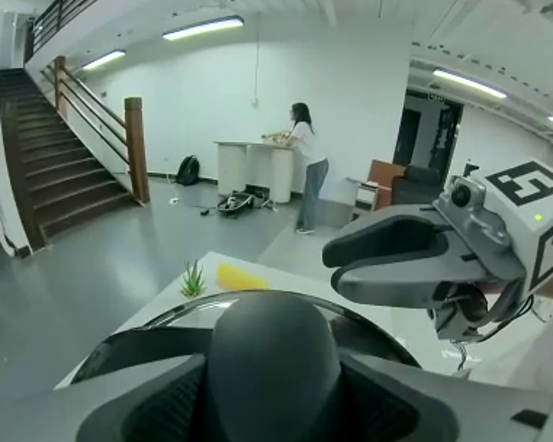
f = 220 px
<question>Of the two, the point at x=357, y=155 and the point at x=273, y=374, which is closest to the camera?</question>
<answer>The point at x=273, y=374.</answer>
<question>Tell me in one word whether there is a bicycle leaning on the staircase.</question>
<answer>No</answer>
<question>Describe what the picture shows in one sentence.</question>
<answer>A robot's grippers reach over a white table with a small green plant and a yellow object, while a person stands at a counter in a large room with a staircase.</answer>
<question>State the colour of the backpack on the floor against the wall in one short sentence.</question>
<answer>The backpack is black.</answer>
